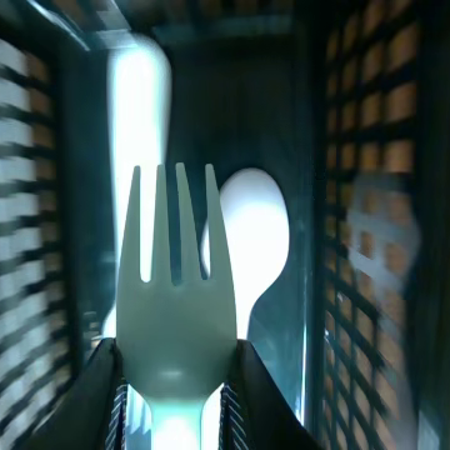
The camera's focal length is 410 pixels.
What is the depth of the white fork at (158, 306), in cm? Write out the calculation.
True size ≈ 2.5 cm
Endpoints: (118, 306), (234, 306)
Apparent size = 234 − 118 = 116 px
Distance = focal length × true size ÷ apparent size = 410 × 2.5 ÷ 116 = 8.8 cm
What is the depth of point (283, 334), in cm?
17.4
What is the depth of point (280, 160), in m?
0.162
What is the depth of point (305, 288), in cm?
16.9
